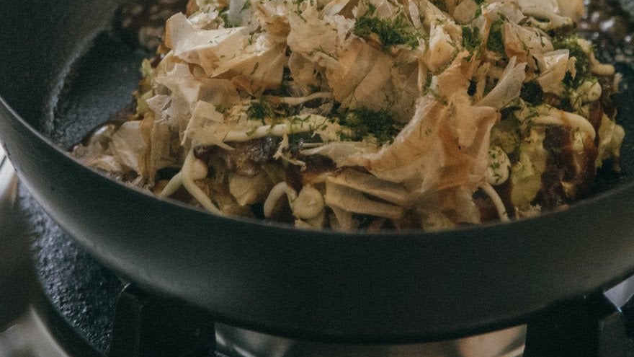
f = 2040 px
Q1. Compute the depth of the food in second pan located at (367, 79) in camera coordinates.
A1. It's about 24.2 in away.

